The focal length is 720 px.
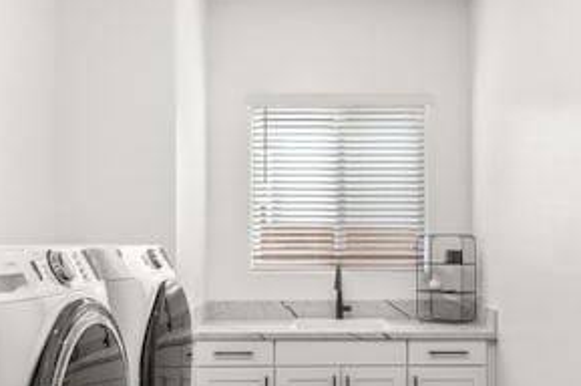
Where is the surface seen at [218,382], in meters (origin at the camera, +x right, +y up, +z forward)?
(-0.36, -0.95, 3.56)

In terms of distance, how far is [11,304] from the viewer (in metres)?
1.33

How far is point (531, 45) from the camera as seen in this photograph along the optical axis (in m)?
2.89

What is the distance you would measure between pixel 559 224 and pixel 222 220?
2.23m

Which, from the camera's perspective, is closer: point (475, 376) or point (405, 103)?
point (475, 376)

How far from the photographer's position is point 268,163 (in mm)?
4305

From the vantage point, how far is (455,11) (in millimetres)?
4275

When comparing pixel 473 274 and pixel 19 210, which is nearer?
pixel 19 210

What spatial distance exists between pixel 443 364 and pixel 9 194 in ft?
7.02

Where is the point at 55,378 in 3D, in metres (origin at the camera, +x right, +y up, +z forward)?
(-0.45, -0.36, 1.41)

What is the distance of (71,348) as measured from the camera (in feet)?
4.87

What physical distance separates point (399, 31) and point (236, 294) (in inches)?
71.3

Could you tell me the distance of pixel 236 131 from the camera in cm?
431

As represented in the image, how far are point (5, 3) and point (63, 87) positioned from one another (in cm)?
57

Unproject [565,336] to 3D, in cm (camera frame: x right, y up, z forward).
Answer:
(95, -50, 240)

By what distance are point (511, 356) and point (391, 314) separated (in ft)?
3.50

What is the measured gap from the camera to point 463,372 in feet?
11.5

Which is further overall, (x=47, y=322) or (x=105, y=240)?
(x=105, y=240)

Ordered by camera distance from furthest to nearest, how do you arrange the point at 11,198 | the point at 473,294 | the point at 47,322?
the point at 473,294
the point at 11,198
the point at 47,322

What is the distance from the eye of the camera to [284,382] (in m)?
3.55

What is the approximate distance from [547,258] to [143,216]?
1833 millimetres

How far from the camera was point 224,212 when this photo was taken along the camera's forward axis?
14.1ft

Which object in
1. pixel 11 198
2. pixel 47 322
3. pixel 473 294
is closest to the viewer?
pixel 47 322
